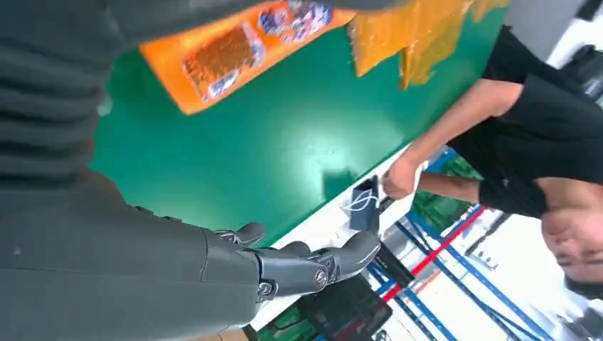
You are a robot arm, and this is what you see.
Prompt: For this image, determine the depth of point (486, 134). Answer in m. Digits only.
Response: 0.947

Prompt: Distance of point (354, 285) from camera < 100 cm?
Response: Nope

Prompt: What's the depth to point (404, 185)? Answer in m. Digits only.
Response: 0.828

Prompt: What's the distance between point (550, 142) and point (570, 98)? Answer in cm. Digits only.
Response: 11.4

